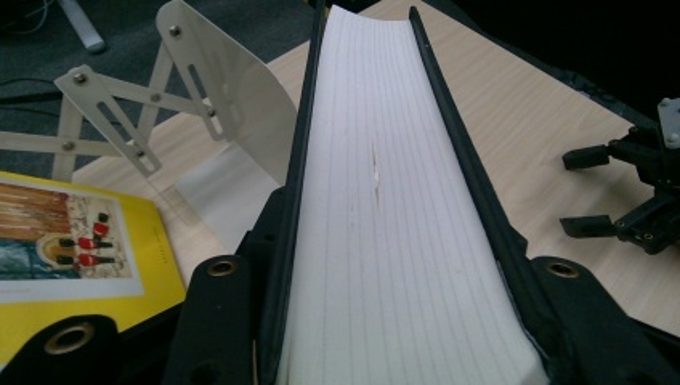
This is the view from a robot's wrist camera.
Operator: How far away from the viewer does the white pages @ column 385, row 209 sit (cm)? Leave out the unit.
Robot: 8.3
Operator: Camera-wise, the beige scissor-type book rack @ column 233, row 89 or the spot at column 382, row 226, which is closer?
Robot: spot at column 382, row 226
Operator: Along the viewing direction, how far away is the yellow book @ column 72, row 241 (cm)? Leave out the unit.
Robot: 25.7
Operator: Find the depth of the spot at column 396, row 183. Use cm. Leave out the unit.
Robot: 8.9
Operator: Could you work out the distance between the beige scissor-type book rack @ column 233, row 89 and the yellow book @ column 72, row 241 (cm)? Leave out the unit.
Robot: 16.8
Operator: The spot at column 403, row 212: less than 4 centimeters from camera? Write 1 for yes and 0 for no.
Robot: 0
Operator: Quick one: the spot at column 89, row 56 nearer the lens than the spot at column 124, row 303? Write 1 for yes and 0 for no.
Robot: 0
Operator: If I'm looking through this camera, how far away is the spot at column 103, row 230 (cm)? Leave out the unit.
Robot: 28.5
